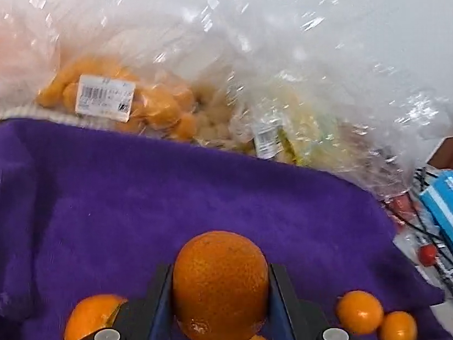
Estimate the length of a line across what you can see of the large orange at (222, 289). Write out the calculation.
True size: about 3.1 cm
Edges: (172, 287), (267, 291)
Apparent size = sqrt((267 - 172)^2 + (291 - 287)^2) = 95 px
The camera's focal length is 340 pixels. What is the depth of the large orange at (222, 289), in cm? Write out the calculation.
Depth = focal length * true size / apparent size = 340 * 3.1 / 95 = 11.1 cm
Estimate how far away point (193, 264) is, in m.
0.105
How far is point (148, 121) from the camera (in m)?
0.303
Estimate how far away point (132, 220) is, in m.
0.236
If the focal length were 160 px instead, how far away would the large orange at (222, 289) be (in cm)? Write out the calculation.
Depth = focal length * true size / apparent size = 160 * 3.1 / 95 = 5.2 cm
